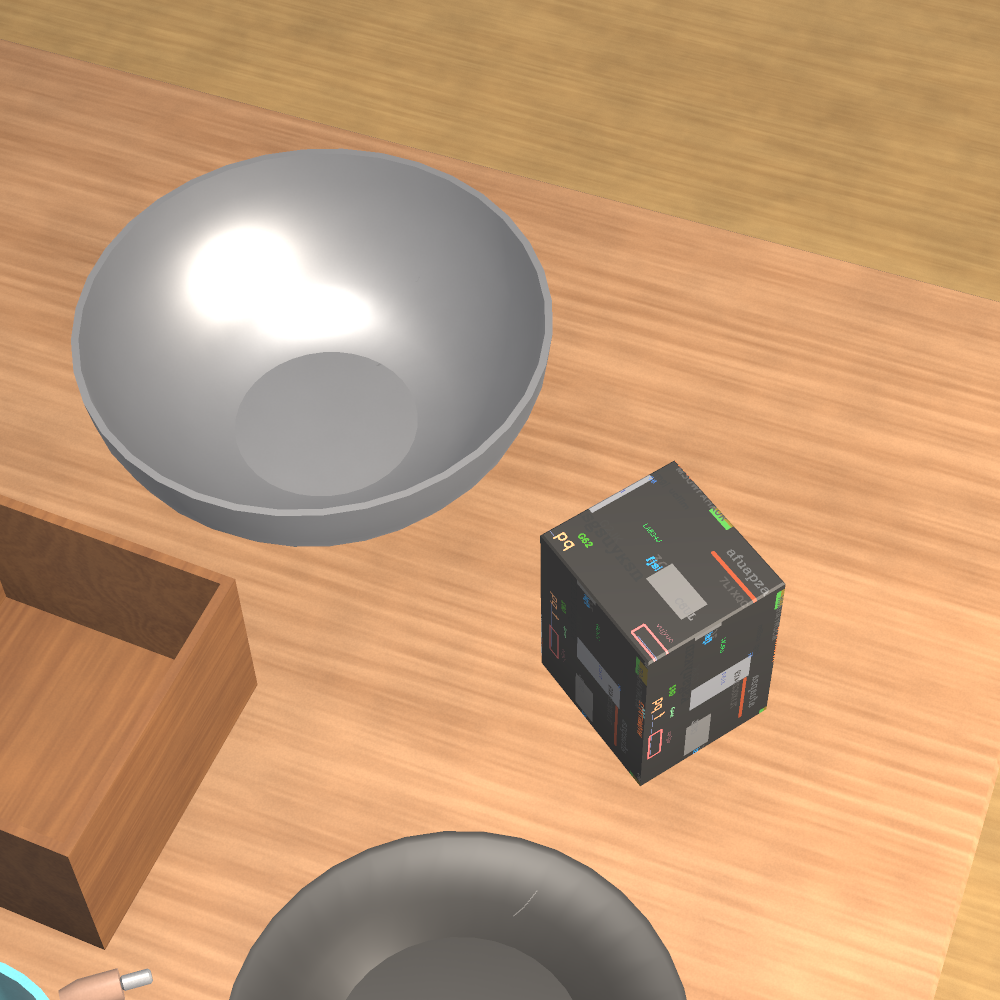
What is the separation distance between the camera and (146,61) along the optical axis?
6.565 ft

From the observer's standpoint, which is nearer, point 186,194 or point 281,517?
point 281,517

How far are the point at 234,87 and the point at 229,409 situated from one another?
1116mm

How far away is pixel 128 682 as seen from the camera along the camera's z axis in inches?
33.29

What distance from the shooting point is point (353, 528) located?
82.1 cm

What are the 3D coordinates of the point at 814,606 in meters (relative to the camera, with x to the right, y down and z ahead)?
(0.124, 0.042, 0.863)

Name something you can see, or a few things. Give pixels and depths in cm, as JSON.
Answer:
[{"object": "bowl", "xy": [313, 344], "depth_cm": 94.1}]

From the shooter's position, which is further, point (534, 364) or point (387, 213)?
point (387, 213)

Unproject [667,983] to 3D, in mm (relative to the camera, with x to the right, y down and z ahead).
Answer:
(58, 167, 754)

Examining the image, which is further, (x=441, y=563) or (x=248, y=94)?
(x=248, y=94)

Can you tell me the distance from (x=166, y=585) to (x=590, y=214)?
295 mm

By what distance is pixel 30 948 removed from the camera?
784mm

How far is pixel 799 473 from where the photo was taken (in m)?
0.902

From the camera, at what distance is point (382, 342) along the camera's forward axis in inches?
37.00

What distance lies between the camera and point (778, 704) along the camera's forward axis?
83.7cm

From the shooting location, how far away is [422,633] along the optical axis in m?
0.860

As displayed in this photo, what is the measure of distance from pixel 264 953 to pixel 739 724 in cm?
20.0

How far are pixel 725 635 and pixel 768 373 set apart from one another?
0.199 meters
